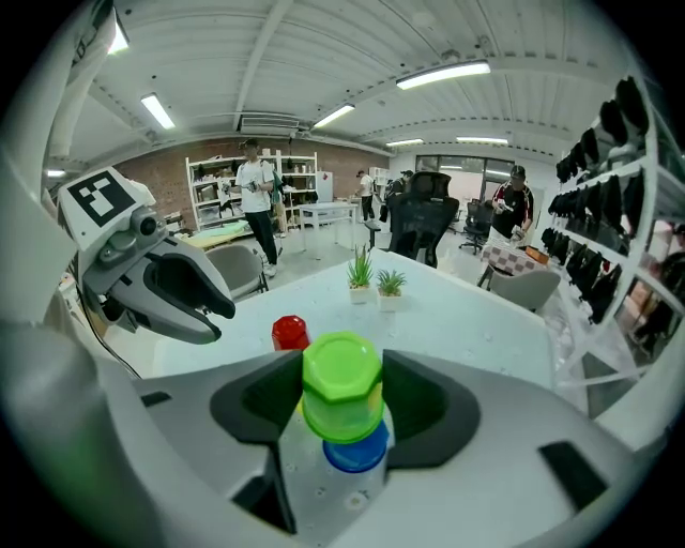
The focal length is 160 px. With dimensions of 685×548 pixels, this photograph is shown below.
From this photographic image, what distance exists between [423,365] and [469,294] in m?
0.447

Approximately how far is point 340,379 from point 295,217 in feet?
14.190

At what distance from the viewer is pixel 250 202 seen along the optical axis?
1659 mm

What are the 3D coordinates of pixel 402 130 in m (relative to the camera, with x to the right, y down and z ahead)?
(1.610, -3.757, 3.306)

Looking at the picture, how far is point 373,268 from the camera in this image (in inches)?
21.05

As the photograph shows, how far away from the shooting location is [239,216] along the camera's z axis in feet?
10.725

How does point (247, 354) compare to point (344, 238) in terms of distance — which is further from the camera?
point (344, 238)

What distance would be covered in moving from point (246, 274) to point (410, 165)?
20.279ft

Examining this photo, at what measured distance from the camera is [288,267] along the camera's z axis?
7.653ft

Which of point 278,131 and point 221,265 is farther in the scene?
point 278,131

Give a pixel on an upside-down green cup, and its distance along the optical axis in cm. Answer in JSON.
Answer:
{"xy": [344, 398], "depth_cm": 8.1}

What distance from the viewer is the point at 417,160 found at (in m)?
4.542

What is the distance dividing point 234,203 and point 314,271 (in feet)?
9.017

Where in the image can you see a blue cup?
(356, 451)

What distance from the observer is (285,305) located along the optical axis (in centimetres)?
36.9

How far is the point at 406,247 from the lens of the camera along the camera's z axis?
1.136 meters

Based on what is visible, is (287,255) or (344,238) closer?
(287,255)

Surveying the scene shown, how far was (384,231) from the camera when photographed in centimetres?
395.1

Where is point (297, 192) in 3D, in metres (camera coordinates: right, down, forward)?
(-1.154, -2.038, 3.805)
